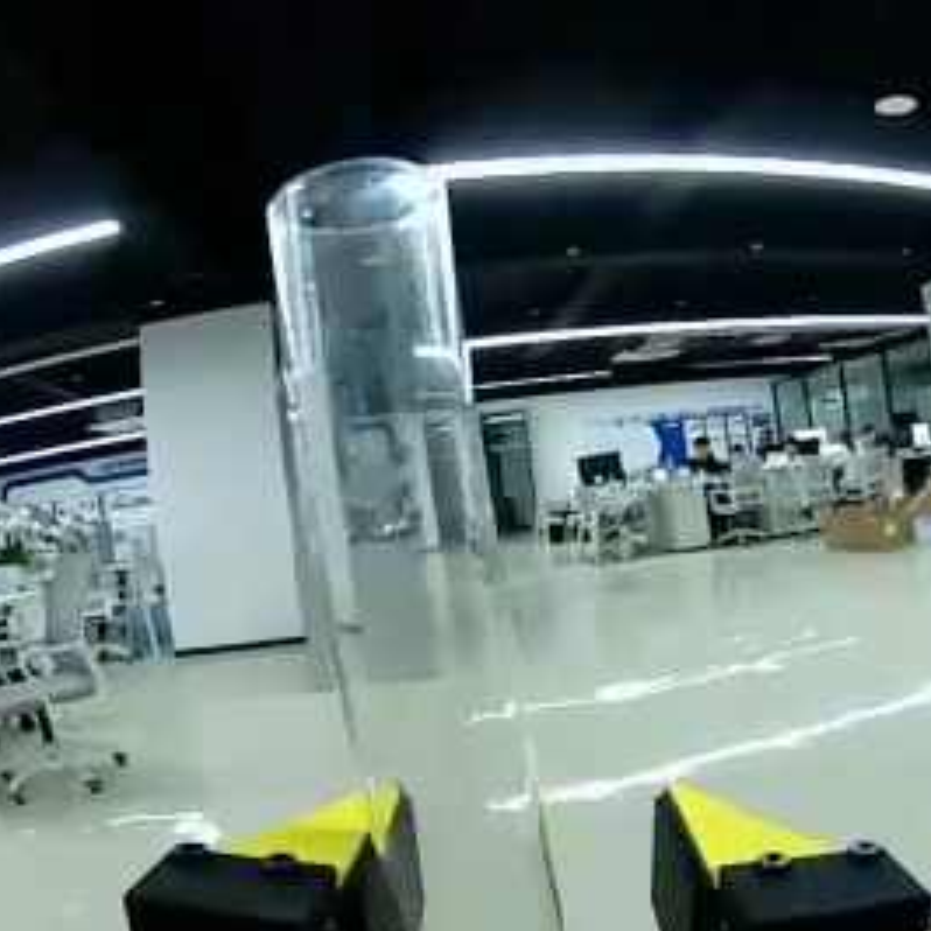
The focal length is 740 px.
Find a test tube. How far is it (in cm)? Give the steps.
Pixel: (411, 621)
Edges: (339, 689), (515, 657)
Size in the image = √((515 − 339)² + (689 − 657)²) = 179 px
Real size ≈ 2.2 cm
Distance from the camera = focal length × real size ÷ size in the image = 740 × 2.2 ÷ 179 = 9.1 cm
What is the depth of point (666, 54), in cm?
286.1
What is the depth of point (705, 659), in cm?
335.5
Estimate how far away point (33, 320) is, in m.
4.080
